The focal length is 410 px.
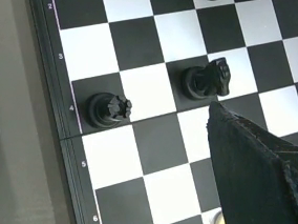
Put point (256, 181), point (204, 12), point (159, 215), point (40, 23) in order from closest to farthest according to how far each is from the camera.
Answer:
point (256, 181) < point (40, 23) < point (159, 215) < point (204, 12)

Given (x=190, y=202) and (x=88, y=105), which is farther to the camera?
(x=190, y=202)

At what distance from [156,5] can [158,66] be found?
0.149 ft

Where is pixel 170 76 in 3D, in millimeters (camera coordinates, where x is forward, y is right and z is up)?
(299, 15, 26)

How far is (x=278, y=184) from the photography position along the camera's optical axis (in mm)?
94

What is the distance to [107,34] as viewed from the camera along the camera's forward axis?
283mm

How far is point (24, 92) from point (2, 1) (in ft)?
0.221

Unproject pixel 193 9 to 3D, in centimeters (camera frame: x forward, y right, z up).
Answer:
(31.0, 3.3, 7.7)

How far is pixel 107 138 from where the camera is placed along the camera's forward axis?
10.96 inches

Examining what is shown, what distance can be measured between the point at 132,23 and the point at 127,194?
0.117 metres

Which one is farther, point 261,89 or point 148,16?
point 261,89

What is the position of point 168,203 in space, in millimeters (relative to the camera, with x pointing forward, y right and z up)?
(292, 12, -61)

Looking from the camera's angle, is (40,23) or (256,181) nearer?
(256,181)

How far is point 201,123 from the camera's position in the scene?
1.004 ft

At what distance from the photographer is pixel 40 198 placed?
0.279m

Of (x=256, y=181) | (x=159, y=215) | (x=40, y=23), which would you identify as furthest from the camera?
(x=159, y=215)

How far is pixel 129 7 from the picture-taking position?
29.0cm

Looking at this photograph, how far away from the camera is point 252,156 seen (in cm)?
10.8

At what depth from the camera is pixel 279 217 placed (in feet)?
0.309

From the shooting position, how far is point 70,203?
270 millimetres

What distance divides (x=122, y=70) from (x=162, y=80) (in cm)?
3.0

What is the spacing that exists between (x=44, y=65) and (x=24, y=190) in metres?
0.085

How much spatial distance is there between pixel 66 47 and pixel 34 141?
0.068 metres
